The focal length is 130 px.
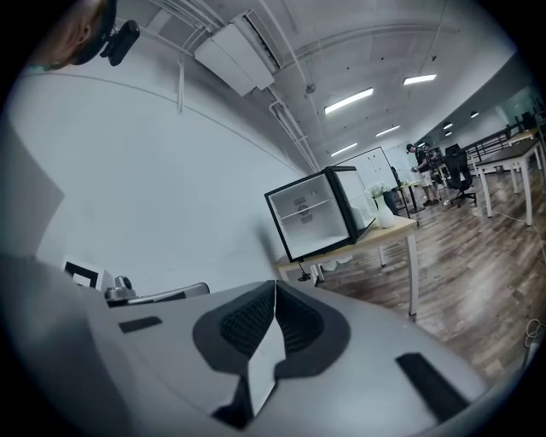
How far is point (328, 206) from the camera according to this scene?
3.018 feet

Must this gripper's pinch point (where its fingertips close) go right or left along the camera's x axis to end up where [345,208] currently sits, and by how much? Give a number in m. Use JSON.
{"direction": "right", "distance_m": 0.416}

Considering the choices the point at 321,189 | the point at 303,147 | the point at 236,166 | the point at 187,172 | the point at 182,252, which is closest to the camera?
the point at 182,252

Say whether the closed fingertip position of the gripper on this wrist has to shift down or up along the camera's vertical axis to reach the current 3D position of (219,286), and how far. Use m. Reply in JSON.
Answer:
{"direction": "down", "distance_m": 0.284}

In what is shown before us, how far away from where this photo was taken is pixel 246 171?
1.229 m

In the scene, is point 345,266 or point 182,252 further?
point 345,266

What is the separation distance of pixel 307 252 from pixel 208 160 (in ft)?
3.031

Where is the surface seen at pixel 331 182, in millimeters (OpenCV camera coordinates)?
(334, -221, 722)

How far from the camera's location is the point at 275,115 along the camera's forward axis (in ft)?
6.824

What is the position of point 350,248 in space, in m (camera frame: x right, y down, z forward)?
(0.457, 0.184, 0.716)

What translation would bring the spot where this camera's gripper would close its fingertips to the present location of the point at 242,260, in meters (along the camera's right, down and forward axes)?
(-0.200, 0.208, 0.660)

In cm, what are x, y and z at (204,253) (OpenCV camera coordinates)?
(-35.1, 17.2, 57.3)

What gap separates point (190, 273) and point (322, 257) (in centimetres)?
73.9

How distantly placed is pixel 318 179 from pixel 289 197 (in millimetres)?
269

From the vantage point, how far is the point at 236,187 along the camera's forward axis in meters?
0.998

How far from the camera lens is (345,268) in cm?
184.4

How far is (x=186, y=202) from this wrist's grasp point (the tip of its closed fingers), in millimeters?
668

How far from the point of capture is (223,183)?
875 millimetres

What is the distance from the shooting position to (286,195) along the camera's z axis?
0.903 metres

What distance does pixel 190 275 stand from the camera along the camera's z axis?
0.476m

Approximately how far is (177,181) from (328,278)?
210.2 centimetres

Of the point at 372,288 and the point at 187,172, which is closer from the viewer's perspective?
the point at 187,172

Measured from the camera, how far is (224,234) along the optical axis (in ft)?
2.395

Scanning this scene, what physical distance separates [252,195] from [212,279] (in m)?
0.807

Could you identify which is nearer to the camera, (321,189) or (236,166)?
(321,189)

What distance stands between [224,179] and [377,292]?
1792mm

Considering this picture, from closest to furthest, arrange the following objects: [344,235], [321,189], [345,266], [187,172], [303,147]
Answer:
1. [187,172]
2. [344,235]
3. [321,189]
4. [345,266]
5. [303,147]
